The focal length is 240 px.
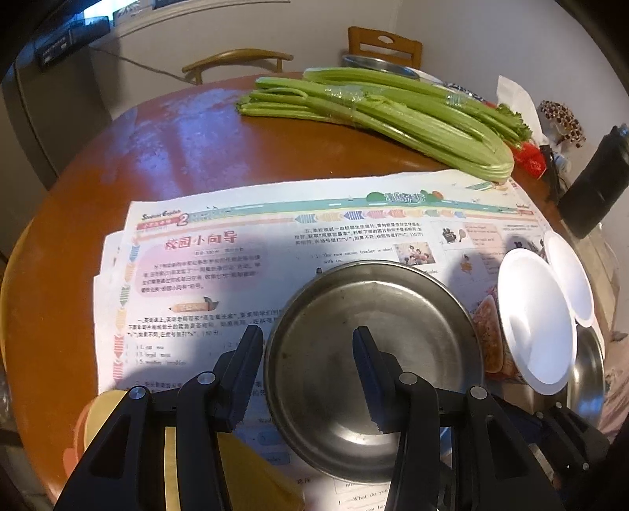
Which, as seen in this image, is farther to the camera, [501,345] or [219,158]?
[219,158]

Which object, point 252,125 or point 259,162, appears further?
point 252,125

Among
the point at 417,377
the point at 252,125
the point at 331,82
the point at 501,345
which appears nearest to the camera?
the point at 417,377

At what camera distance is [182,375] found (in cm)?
12.6

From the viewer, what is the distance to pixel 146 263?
0.162 m

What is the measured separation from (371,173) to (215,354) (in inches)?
8.60

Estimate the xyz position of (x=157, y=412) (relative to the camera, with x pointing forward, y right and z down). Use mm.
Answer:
(62, -54, 51)

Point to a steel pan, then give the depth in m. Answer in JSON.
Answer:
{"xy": [321, 360], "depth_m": 0.140}

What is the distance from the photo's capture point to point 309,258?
0.576 ft

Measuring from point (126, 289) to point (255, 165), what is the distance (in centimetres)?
16.9

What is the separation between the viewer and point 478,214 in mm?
221

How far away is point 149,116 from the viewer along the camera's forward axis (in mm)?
305

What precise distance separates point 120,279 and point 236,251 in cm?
10.4

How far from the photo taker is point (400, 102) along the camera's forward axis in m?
0.251

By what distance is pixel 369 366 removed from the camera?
88 mm

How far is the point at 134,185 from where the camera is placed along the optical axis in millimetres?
208

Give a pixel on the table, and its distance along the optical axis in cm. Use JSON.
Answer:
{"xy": [189, 134], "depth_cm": 26.3}

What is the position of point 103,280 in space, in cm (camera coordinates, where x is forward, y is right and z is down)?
(15.0, -17.5, 1.0)

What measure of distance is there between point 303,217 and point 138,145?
0.933 feet
